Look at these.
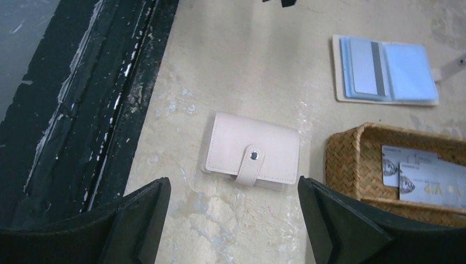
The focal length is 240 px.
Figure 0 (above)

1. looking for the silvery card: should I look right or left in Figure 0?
right
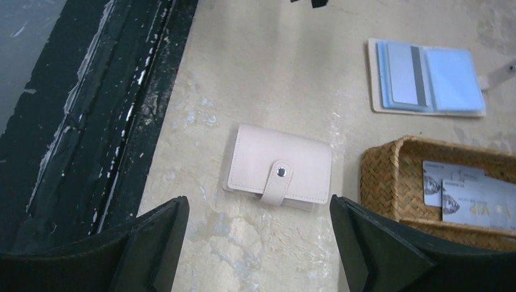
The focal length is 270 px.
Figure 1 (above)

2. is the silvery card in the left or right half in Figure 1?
right
